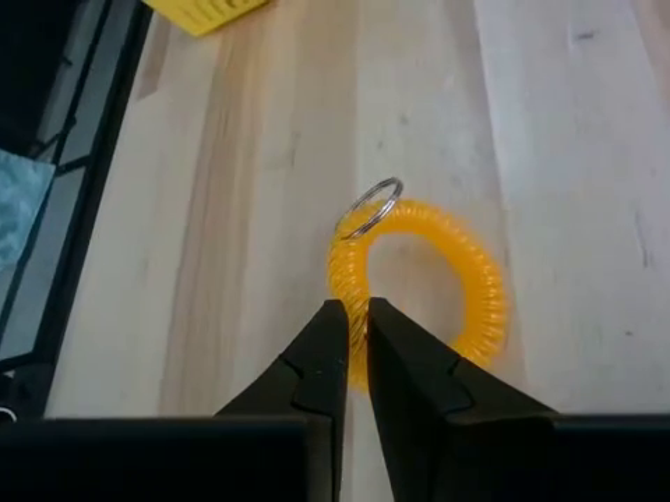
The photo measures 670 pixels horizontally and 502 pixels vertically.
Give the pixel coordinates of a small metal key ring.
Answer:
(371, 209)

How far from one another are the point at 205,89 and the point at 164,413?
0.492ft

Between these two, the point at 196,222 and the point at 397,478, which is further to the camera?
the point at 196,222

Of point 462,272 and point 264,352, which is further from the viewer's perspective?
point 264,352

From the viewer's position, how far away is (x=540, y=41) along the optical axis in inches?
5.86

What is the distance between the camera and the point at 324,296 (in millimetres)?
150

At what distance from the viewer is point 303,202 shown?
0.17 metres

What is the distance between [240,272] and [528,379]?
0.10m

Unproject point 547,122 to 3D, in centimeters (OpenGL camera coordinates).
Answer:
(6.4, 3.9, -13.8)

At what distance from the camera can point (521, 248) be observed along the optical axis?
12.8 cm

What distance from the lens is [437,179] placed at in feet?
0.48

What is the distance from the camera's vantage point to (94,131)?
252 millimetres

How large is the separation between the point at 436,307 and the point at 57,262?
0.624ft

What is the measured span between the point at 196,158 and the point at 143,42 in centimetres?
12.0

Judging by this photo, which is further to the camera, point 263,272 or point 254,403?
point 263,272

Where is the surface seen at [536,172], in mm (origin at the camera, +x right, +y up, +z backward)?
(59, 23, -134)

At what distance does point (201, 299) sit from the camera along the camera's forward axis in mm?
173

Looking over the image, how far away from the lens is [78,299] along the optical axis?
0.20 metres
